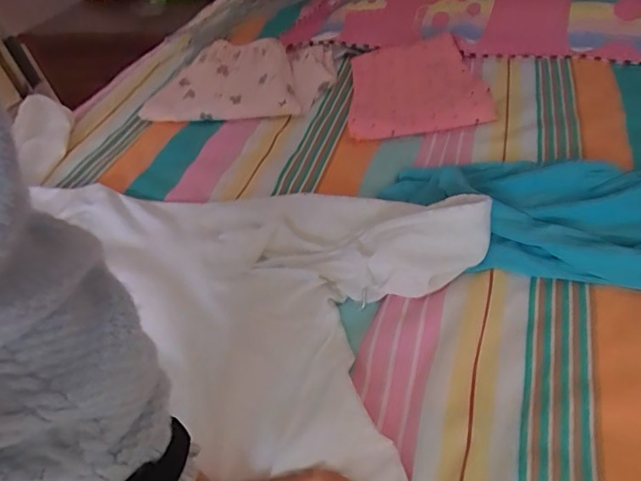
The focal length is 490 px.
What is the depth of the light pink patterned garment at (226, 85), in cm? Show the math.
Edges: (159, 90), (335, 81)
Actual span ≈ 29.7 cm
Span in pixels = √((335 - 159)² + (90 - 81)²) = 176 px
Distance = focal length · actual span / span in pixels = 490 · 29.7 / 176 = 82.7 cm
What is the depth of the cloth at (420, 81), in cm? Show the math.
Edges: (346, 118), (489, 89)
Actual span ≈ 22.7 cm
Span in pixels = √((489 - 346)² + (118 - 89)²) = 146 px
Distance = focal length · actual span / span in pixels = 490 · 22.7 / 146 = 76.2 cm
